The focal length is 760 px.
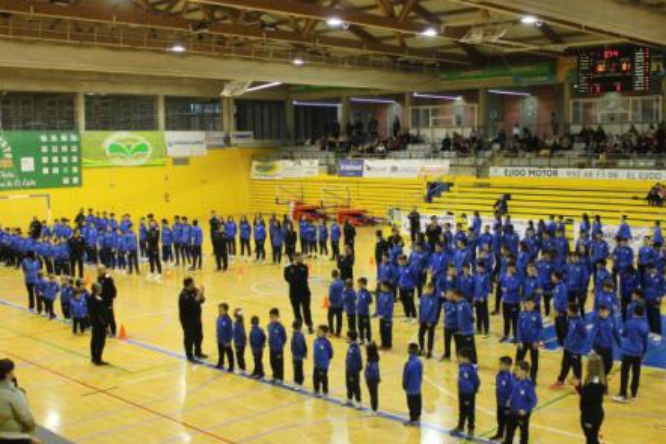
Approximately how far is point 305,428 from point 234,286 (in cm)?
1075

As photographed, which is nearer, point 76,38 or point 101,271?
point 101,271

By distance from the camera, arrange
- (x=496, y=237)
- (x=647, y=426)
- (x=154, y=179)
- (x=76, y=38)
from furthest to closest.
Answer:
1. (x=154, y=179)
2. (x=76, y=38)
3. (x=496, y=237)
4. (x=647, y=426)

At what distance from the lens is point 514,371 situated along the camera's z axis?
879 cm

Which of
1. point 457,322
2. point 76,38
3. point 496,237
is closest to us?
point 457,322

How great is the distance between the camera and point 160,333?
1562 cm

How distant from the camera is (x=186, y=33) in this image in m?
26.6

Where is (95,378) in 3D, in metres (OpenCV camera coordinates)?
(-3.90, 2.58, 12.55)

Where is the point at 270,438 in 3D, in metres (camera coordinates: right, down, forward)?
(-0.80, 2.77, 9.68)

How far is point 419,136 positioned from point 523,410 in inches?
1252

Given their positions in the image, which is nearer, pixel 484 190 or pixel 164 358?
pixel 164 358

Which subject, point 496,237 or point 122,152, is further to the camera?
point 122,152

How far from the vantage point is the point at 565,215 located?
1107 inches

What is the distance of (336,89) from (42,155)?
16.2 meters

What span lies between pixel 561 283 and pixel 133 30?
19.0 metres

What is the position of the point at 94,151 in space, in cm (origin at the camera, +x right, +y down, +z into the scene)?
(-1108, -329, 3555)

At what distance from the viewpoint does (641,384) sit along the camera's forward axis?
11.6 m

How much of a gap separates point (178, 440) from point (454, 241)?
11.0 metres

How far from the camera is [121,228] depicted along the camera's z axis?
2377cm

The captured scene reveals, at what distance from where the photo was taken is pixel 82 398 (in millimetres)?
11519

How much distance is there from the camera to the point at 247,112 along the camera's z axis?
142ft

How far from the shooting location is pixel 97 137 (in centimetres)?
3567

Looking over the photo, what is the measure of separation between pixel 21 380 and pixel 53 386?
0.71m
